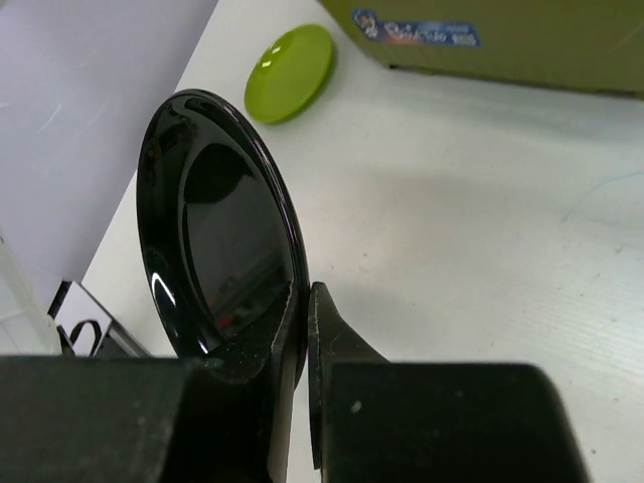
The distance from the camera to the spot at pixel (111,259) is 69cm.
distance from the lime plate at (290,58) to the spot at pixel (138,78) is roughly 36cm
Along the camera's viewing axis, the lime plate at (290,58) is 55cm out.
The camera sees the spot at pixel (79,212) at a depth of 73cm.
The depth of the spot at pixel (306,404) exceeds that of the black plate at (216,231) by 16cm.
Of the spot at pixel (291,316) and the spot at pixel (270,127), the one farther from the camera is the spot at pixel (270,127).
